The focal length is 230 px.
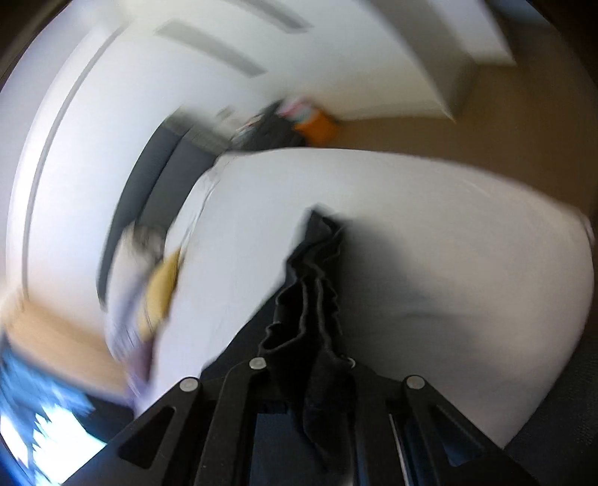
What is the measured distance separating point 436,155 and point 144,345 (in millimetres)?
1809

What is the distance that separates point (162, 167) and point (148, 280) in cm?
109.2

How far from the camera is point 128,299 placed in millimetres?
1413

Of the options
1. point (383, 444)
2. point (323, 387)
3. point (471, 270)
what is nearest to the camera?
point (383, 444)

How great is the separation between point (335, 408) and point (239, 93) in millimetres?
2623

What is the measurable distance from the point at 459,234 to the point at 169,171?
2315 millimetres

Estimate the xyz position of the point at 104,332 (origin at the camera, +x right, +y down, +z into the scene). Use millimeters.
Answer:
(-2237, 845, 1889)

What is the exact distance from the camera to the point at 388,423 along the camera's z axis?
0.160 ft

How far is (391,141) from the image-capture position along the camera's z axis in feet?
3.764

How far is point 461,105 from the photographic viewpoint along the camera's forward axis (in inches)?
31.05

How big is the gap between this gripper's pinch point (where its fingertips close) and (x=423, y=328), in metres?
0.100

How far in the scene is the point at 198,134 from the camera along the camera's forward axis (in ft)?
6.107

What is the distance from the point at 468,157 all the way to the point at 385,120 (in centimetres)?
73.7

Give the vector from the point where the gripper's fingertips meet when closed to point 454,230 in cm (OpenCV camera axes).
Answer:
(13.2, -6.1, 3.0)

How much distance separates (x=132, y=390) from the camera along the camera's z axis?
2.871 feet

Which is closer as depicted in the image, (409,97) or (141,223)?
(409,97)

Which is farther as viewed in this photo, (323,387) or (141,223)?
(141,223)

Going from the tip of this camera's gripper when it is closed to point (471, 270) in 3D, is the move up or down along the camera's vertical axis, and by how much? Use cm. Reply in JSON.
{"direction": "up", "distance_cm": 2.8}

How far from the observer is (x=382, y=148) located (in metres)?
1.196

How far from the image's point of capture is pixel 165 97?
1586 mm

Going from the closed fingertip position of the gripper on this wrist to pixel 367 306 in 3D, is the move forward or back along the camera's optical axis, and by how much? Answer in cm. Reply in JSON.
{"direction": "forward", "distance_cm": 6.9}

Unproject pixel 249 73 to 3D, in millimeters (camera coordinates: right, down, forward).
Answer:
(-429, -1737, 1601)

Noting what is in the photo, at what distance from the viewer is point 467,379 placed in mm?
108

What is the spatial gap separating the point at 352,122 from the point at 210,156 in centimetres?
134.9

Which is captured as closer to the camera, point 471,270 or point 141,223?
point 471,270

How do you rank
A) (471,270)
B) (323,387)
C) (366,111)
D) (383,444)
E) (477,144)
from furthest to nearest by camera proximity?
(366,111), (477,144), (471,270), (323,387), (383,444)

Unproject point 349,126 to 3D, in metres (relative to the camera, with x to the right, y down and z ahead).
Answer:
(0.434, -1.076, 1.599)
